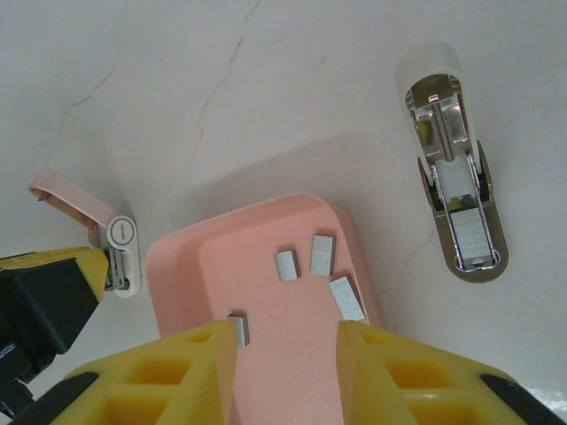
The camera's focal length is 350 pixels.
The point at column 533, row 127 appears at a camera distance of 6.3 inches.
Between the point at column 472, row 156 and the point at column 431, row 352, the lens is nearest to the point at column 431, row 352.
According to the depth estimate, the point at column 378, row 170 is 7.5 inches from the camera.
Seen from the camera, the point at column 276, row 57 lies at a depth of 8.5 inches.
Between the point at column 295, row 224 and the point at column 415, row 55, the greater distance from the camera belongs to the point at column 295, row 224.
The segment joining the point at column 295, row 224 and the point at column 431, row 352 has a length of 5.7 inches.
